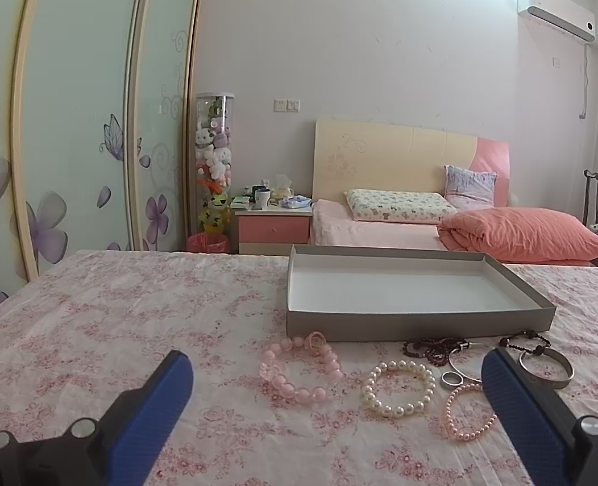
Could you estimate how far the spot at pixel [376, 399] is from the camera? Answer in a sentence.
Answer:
That's 26.1 centimeters.
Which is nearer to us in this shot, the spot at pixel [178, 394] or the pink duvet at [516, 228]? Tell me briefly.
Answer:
Closer: the spot at pixel [178, 394]
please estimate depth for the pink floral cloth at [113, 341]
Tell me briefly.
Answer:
Looks like 32.4 centimeters.
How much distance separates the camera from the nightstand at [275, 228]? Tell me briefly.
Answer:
About 214.0 centimeters from the camera.
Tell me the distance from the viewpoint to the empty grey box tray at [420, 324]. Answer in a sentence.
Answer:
That's 33.8 centimeters.
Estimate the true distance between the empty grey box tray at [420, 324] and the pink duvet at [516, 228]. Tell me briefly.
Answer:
About 119.3 centimeters.
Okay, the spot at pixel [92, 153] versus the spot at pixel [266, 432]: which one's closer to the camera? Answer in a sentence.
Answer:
The spot at pixel [266, 432] sits closer.
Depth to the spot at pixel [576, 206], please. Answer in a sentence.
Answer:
It's about 248.4 centimeters away.
